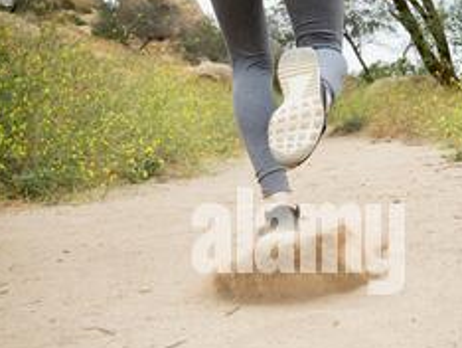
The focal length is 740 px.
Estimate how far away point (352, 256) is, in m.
1.602
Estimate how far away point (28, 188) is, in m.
2.269
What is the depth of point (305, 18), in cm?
161.4
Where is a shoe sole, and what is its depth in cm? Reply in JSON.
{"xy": [299, 109], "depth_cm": 155.6}
